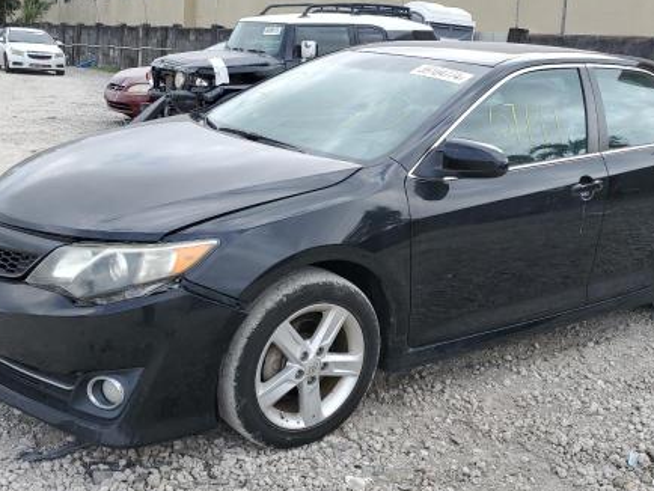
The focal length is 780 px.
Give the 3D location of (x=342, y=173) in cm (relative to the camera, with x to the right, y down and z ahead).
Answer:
(6, -29, 313)

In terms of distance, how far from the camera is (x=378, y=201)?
3094mm

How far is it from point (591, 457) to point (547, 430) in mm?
246

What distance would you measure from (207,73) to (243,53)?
92 cm

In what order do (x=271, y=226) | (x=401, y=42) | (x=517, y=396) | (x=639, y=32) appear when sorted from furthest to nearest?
1. (x=639, y=32)
2. (x=401, y=42)
3. (x=517, y=396)
4. (x=271, y=226)

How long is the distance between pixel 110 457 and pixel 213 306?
2.52 ft

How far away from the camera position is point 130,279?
105 inches

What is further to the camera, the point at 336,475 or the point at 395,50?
the point at 395,50

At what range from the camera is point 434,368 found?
12.9 feet

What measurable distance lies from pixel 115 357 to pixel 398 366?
1228mm

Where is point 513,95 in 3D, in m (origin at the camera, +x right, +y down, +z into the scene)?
(0.88, -0.71, 3.66)

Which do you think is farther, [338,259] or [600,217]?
[600,217]

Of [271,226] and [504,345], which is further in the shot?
[504,345]

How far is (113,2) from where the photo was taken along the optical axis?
43.9 m

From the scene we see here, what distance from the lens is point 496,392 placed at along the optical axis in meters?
3.72

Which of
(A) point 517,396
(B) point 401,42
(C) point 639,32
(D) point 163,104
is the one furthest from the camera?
(C) point 639,32

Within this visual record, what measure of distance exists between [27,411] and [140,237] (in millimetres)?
731

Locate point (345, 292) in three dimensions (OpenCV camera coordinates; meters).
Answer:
(0.07, 0.18, 3.02)

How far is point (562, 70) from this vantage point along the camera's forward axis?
12.8 feet

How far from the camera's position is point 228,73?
1011 centimetres

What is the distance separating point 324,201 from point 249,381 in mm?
730

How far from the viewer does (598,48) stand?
11.6m

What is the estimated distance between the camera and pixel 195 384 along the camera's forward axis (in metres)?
2.76
